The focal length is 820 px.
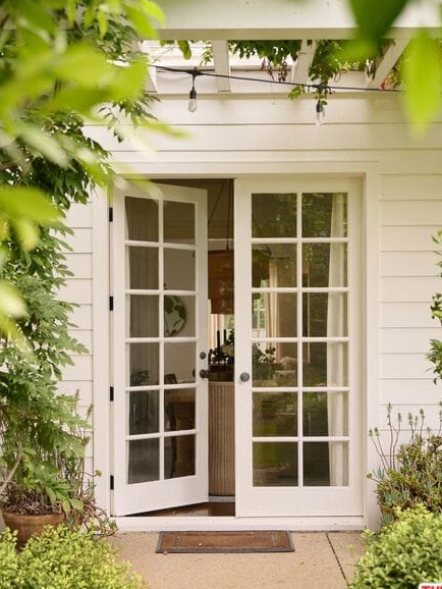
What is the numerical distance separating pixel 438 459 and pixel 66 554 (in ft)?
8.42

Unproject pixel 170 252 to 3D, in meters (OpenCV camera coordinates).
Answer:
(-0.32, -0.27, 5.15)

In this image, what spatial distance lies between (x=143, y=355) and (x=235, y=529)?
1165 millimetres

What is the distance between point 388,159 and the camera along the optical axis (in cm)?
476

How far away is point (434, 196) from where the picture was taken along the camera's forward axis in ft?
15.6

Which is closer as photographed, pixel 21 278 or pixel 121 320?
pixel 21 278

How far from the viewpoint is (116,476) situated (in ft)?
15.8

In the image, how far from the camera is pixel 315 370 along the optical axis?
4.98 m

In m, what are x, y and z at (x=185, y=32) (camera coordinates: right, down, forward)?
(-0.14, -1.02, 3.17)

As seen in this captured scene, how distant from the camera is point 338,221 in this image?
4.94 m

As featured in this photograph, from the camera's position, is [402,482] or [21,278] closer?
[21,278]

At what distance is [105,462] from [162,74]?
226cm

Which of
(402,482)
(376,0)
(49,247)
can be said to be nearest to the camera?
(376,0)

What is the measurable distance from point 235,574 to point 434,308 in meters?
1.76

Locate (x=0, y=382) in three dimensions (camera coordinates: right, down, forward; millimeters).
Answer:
(-780, 311, 2912)

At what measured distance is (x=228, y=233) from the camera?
7.22 meters

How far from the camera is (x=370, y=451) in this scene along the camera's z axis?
187 inches

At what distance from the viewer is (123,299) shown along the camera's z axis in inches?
192

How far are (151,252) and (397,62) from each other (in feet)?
6.03

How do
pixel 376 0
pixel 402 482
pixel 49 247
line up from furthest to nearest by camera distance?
pixel 402 482
pixel 49 247
pixel 376 0

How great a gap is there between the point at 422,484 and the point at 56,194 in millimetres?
2636

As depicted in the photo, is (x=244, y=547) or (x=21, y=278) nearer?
(x=21, y=278)

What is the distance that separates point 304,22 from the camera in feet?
10.1
